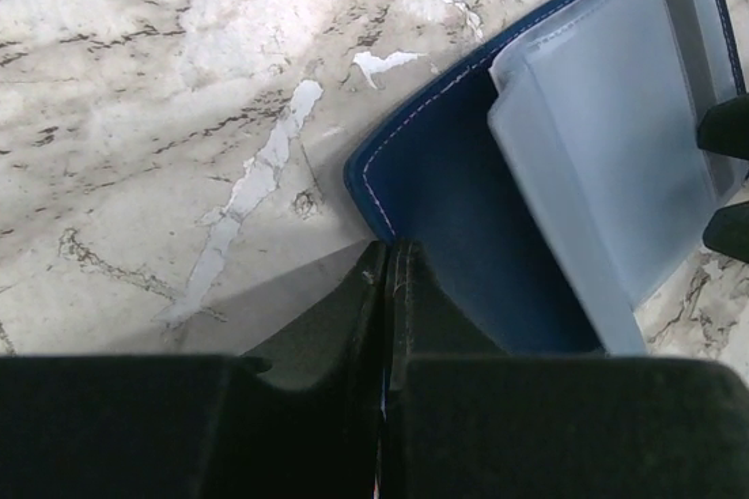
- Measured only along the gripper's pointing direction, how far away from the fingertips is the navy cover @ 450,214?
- 10 mm.
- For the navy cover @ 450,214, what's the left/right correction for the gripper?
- 15 mm right.
